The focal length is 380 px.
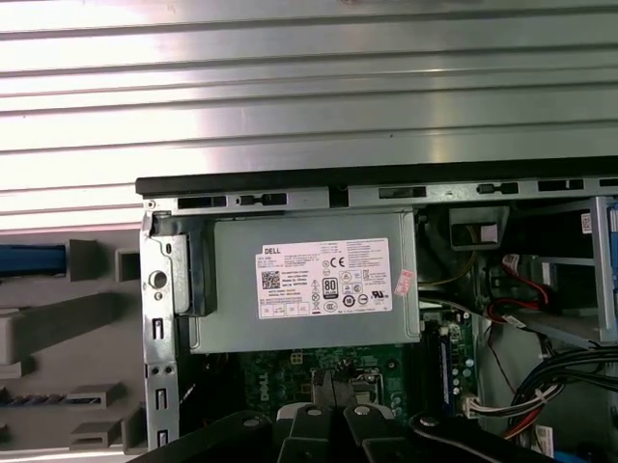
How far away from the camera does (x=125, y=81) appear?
38.0cm

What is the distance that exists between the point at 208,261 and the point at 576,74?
0.411 m

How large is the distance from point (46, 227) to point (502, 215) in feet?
1.322

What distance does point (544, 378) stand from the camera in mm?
309

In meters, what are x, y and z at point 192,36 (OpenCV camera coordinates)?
(-0.115, -0.201, 0.381)

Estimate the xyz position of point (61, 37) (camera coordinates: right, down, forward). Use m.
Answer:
(-0.247, -0.201, 0.380)

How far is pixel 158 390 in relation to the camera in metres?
0.205

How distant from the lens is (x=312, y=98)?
1.252 feet

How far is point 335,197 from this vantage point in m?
0.214

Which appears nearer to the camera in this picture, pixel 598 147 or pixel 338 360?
pixel 338 360

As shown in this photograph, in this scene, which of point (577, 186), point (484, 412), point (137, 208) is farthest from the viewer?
point (137, 208)

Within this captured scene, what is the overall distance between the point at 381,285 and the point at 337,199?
56 millimetres

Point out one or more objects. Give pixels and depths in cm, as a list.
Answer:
- disk (30,260): 29.2 cm

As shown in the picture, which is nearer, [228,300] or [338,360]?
[228,300]

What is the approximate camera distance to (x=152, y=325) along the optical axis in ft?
0.677

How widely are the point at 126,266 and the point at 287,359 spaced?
0.555 ft

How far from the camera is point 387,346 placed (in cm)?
36.2

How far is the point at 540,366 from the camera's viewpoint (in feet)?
1.037
